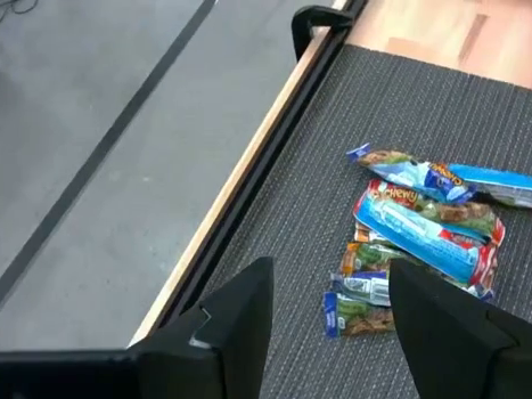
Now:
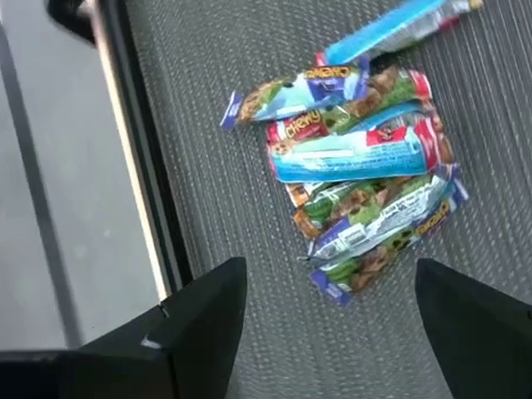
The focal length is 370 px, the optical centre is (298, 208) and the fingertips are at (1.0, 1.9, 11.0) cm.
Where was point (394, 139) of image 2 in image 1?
[460, 245]
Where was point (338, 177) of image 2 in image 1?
[401, 243]
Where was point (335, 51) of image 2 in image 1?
[457, 168]
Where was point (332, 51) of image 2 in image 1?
[454, 167]
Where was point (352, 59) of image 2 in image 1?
[466, 180]
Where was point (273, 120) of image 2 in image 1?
[381, 178]
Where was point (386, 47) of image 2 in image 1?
[492, 191]
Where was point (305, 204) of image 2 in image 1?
[363, 243]
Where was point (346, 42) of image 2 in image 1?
[468, 169]
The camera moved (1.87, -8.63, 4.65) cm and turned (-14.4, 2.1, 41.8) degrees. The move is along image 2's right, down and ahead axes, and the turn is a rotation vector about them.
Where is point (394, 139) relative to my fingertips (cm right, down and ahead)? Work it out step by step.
Same point in image 1: (460, 245)
Lens distortion: small
Corrected for the turn = (460, 245) rotated by (14.4, -2.1, -41.8) degrees = (402, 43)
Shift in y = 43 - 139 = -96 px
Pixels from centre = 43 - 208 = -165 px
Depth = (focal length * move down - pixels from centre * move ahead) / shift = (370 * (-8.63) - (-165) * 4.65) / (-96) = (-3193.1 - (-767.25)) / (-96) = -2425.85 / (-96) = 25.3 cm
Right of the camera = (x - centre x) * depth / focal length = (394 - 298) * 25.3 / 370 = 6.6 cm
Down from the camera = (y - centre y) * depth / focal length = (139 - 208) * 25.3 / 370 = -4.7 cm
Offset = (right, down, depth) - fingertips = (6.6, -4.7, 25.3) - (1.0, 1.9, 11.0) = (5.6, -6.6, 14.3) cm
Between the fingers? no
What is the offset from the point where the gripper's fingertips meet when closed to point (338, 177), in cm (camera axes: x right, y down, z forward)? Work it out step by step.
Same point in image 1: (401, 243)
Lens distortion: small
Corrected for the turn = (401, 243) rotated by (14.4, -2.1, -41.8) degrees = (355, 83)
Shift in y = 83 - 177 = -94 px
Pixels from centre = 83 - 208 = -125 px
Depth = (focal length * move down - pixels from centre * move ahead) / shift = (370 * (-8.63) - (-125) * 4.65) / (-94) = (-3193.1 - (-581.25)) / (-94) = -2611.85 / (-94) = 27.8 cm
Right of the camera = (x - centre x) * depth / focal length = (338 - 298) * 27.8 / 370 = 3.0 cm
Down from the camera = (y - centre y) * depth / focal length = (177 - 208) * 27.8 / 370 = -2.3 cm
Offset = (right, down, depth) - fingertips = (3.0, -2.3, 27.8) - (1.0, 1.9, 11.0) = (2.0, -4.2, 16.8) cm
Between the fingers? no
